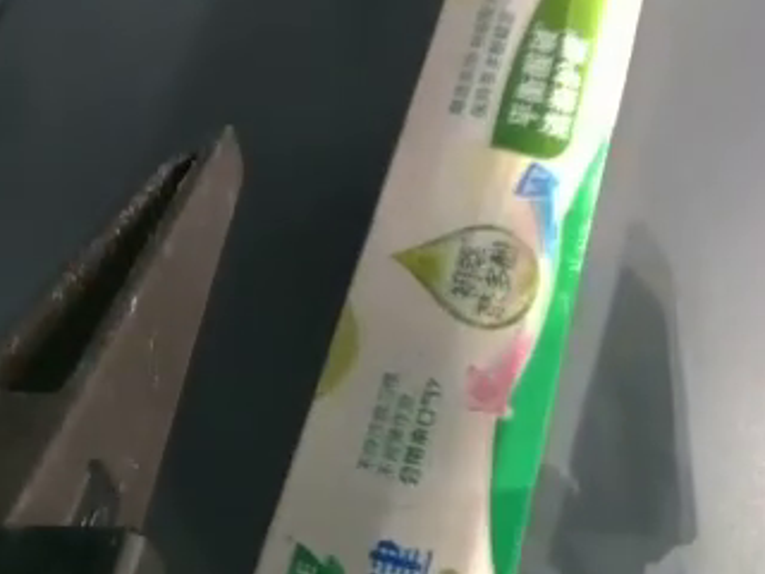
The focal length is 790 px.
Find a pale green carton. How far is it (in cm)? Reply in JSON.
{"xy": [417, 462], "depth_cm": 11.6}
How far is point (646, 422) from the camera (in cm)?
17.0
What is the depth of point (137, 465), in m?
0.089
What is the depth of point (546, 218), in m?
0.129
